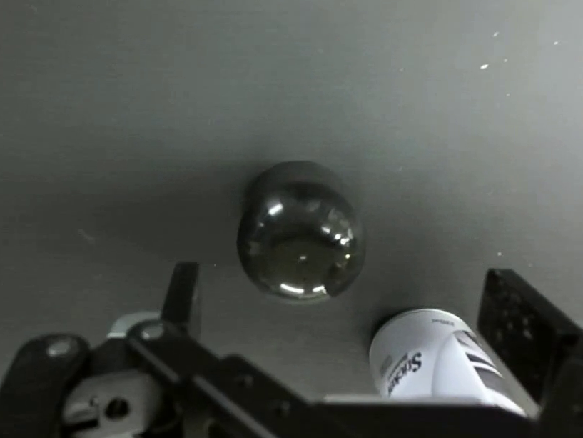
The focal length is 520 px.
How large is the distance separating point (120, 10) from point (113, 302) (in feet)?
0.452

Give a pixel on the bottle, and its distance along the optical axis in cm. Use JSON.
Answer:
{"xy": [420, 366], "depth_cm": 22.0}

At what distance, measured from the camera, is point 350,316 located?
0.262m

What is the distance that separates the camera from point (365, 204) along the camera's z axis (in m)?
0.244

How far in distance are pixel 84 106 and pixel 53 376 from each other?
0.530 ft

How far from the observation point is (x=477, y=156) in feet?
0.780

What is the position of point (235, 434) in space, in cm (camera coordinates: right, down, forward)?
(-0.9, 3.4, 8.3)

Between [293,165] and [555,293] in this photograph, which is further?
[555,293]

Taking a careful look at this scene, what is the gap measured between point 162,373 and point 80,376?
0.016m

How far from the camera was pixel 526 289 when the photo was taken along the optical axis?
0.144 meters

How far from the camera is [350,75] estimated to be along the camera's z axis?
8.86 inches

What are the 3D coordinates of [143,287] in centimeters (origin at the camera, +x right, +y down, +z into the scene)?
(-7.4, 3.4, 25.5)

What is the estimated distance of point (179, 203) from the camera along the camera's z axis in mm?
241

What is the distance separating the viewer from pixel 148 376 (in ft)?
0.338

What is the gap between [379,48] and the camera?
0.222 meters

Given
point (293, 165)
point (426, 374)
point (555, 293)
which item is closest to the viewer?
point (426, 374)

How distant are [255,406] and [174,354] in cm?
2.7

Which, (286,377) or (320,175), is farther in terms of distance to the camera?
(286,377)
